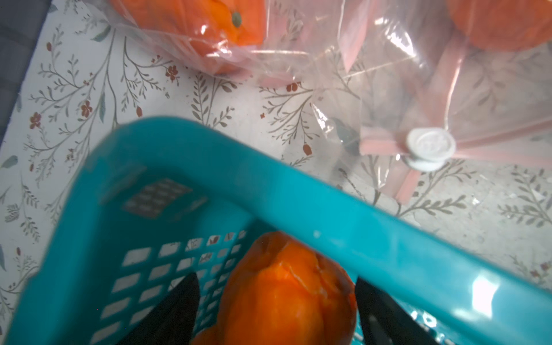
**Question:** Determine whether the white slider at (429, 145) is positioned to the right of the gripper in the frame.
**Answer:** Yes

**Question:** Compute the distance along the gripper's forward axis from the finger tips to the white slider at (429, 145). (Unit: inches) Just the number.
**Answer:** 0.4

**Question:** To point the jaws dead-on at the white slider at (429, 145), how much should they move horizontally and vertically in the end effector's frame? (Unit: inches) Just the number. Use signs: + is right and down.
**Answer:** [2.4, -2.4]

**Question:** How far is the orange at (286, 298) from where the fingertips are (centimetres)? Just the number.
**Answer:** 1.5

